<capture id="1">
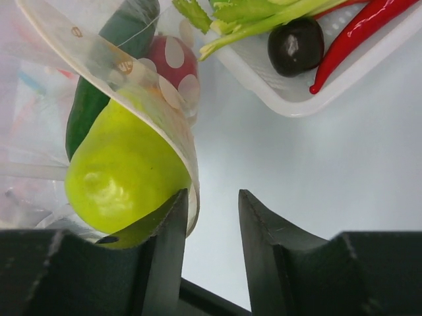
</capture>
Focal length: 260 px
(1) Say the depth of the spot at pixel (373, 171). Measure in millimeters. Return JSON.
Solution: {"answer_mm": 296}
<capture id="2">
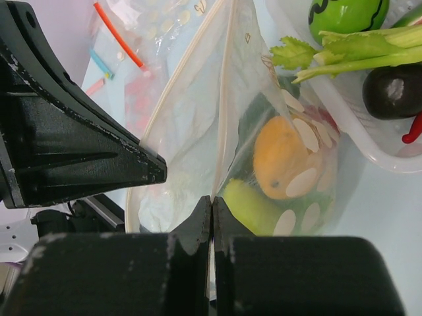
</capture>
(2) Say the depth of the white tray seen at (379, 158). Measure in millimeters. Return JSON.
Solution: {"answer_mm": 233}
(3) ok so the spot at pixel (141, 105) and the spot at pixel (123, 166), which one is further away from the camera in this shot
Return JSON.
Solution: {"answer": "spot at pixel (141, 105)"}
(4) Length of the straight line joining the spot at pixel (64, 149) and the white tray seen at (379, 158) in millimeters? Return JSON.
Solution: {"answer_mm": 253}
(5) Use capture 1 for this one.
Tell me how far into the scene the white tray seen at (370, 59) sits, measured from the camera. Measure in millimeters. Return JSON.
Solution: {"answer_mm": 212}
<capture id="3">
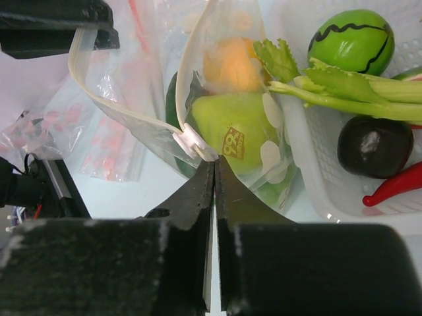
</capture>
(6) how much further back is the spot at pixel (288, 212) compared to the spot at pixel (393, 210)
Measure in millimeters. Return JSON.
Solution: {"answer_mm": 80}
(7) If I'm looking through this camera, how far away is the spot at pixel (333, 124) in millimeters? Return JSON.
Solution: {"answer_mm": 292}
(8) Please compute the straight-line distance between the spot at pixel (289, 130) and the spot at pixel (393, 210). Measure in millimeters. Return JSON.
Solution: {"answer_mm": 117}
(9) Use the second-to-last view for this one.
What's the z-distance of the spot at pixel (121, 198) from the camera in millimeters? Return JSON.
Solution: {"answer_mm": 567}
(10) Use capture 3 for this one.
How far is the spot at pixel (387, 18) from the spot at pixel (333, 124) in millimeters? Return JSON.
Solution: {"answer_mm": 144}
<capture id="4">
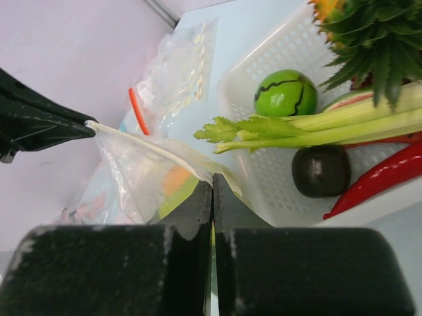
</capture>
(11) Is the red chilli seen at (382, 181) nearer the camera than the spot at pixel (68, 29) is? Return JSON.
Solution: {"answer": true}
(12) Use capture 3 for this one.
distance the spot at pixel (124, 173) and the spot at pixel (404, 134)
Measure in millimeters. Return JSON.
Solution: {"answer_mm": 421}
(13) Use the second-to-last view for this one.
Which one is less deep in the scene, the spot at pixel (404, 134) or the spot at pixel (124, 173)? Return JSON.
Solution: {"answer": "spot at pixel (404, 134)"}
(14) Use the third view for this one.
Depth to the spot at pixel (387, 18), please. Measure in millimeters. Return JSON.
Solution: {"answer_mm": 296}
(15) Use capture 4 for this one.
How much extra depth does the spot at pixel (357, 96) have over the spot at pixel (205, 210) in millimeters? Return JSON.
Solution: {"answer_mm": 160}
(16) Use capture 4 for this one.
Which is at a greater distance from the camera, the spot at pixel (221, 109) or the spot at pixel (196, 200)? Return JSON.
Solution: {"answer": "spot at pixel (221, 109)"}
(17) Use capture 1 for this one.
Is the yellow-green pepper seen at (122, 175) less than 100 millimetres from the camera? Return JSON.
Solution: {"answer": false}
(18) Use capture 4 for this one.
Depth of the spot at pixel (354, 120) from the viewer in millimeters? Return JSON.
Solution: {"answer_mm": 247}
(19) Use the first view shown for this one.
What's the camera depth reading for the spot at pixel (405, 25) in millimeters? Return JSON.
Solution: {"answer_mm": 201}
